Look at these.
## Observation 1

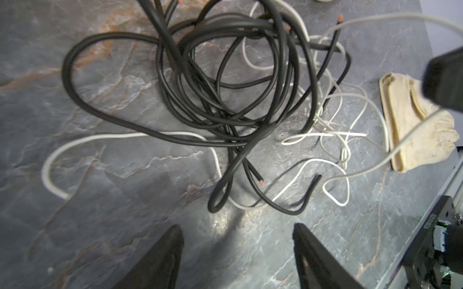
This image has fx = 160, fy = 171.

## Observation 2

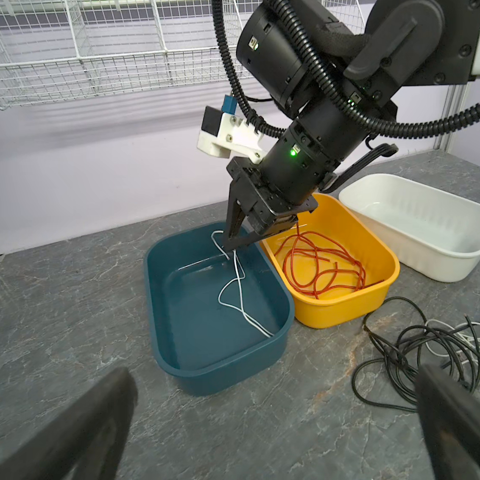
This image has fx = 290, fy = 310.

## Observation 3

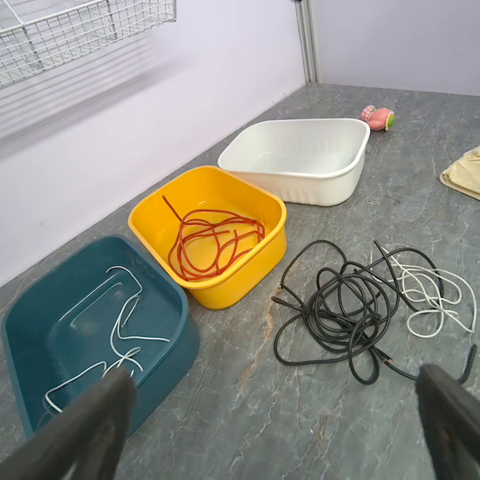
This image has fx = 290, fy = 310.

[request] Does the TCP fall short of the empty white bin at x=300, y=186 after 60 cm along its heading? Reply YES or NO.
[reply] NO
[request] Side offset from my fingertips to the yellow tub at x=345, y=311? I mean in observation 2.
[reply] right 10.3 cm
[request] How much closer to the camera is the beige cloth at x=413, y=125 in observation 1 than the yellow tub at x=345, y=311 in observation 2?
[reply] 11.5 cm
